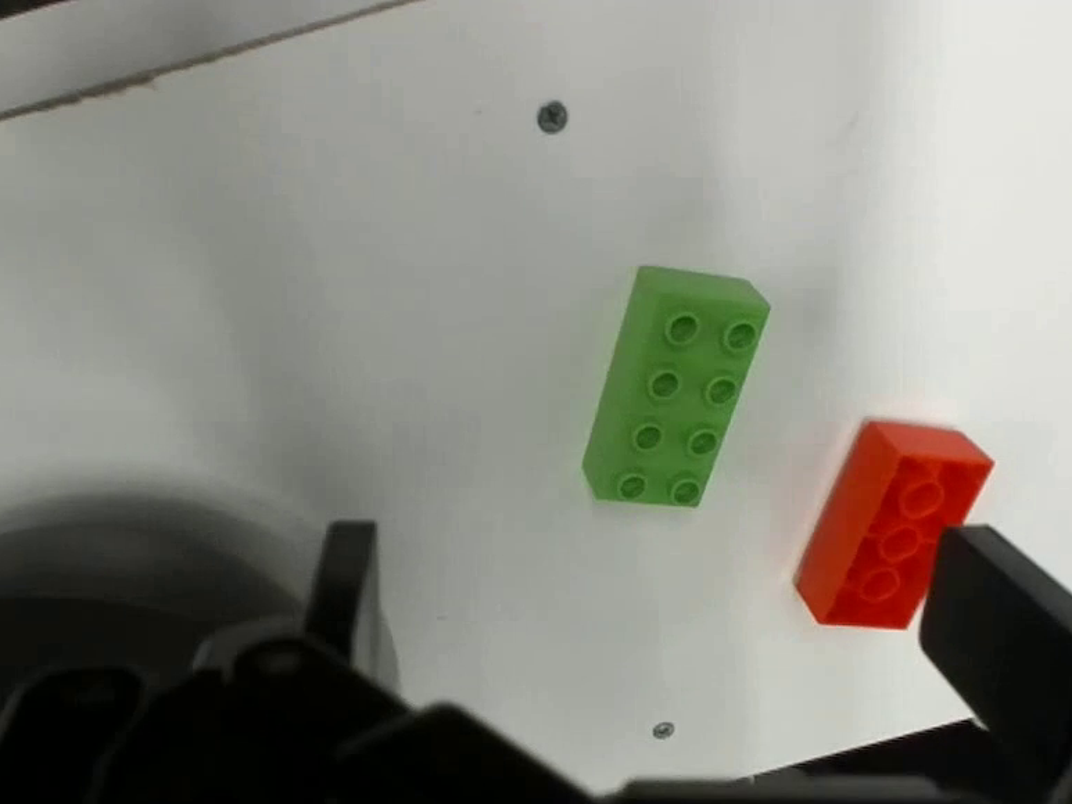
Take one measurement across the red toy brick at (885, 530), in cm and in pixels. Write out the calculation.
True size ≈ 6.9 cm
Opposite edges: (840, 625), (936, 427)
Size in the image = √((936 − 840)² + (625 − 427)²) = 220 px
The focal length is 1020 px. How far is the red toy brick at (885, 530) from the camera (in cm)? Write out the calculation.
Distance from the camera = focal length × true size / size in the image = 1020 × 6.9 / 220 = 32.0 cm
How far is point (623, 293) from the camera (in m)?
0.281
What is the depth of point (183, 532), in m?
0.292
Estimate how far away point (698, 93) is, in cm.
25.4
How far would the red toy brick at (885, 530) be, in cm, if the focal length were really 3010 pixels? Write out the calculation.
Distance from the camera = focal length × true size / size in the image = 3010 × 6.9 / 220 = 94.4 cm
